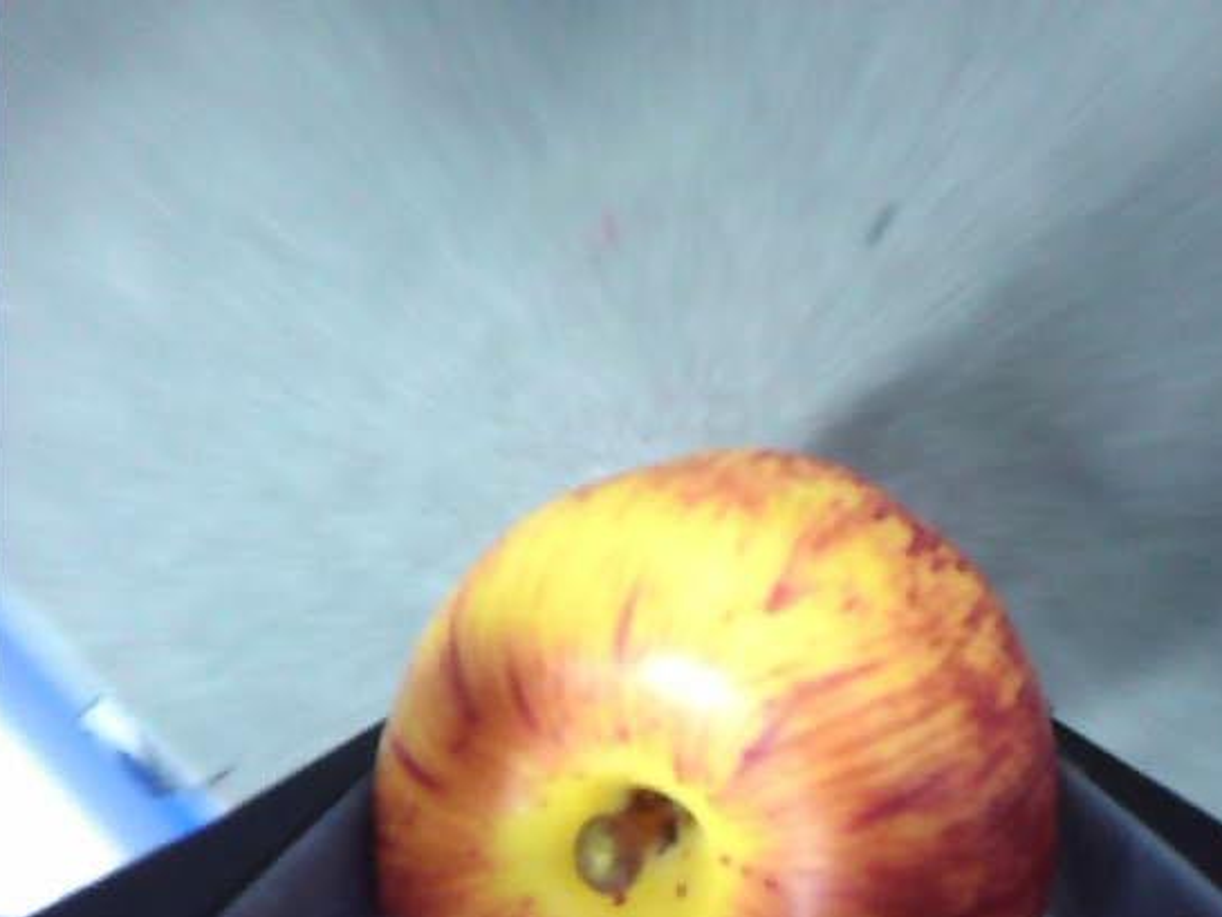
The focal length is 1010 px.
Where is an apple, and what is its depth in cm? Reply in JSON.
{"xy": [716, 740], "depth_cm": 8.2}
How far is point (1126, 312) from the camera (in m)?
0.177
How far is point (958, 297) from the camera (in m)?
0.180
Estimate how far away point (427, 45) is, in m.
0.185
